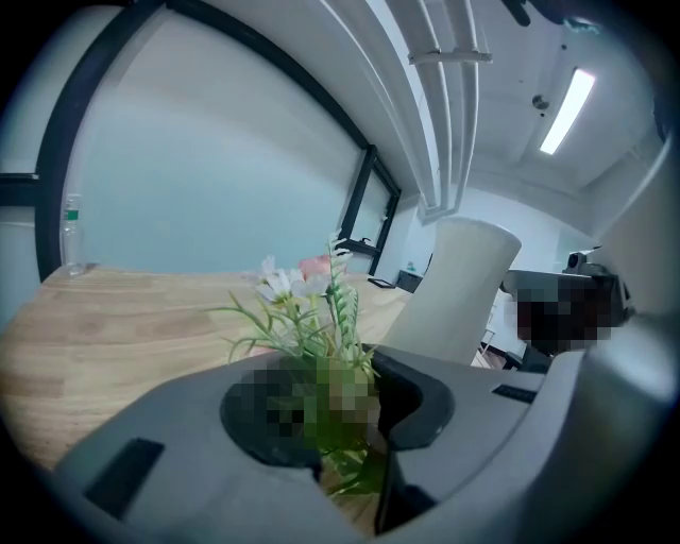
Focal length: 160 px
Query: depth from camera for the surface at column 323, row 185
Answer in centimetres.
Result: 105.3 centimetres
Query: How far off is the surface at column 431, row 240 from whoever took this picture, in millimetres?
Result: 2638 millimetres
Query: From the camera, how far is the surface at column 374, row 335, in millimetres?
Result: 363 millimetres
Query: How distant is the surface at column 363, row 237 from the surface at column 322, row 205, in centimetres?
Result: 78.3 centimetres
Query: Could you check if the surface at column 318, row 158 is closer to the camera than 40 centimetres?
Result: no
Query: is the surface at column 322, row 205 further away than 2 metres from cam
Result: no
